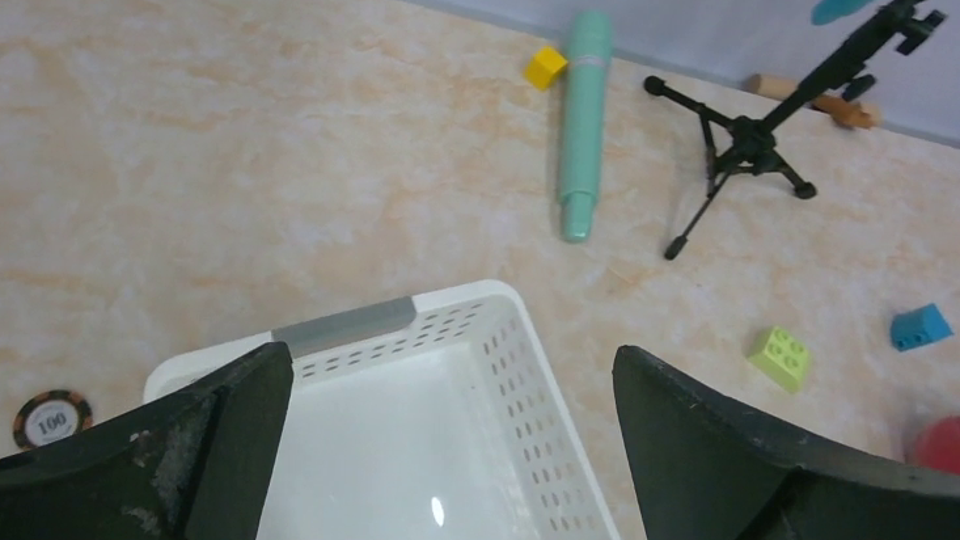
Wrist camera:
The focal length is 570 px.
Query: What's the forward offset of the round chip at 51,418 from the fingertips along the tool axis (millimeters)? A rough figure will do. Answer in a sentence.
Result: The round chip at 51,418 is 71 millimeters ahead.
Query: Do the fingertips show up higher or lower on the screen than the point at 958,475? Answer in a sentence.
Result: In the picture, the fingertips appear higher than the point at 958,475.
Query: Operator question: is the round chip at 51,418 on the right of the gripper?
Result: No.
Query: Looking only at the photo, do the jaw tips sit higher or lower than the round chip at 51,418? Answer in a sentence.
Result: In the photo, the jaw tips appear higher than the round chip at 51,418.
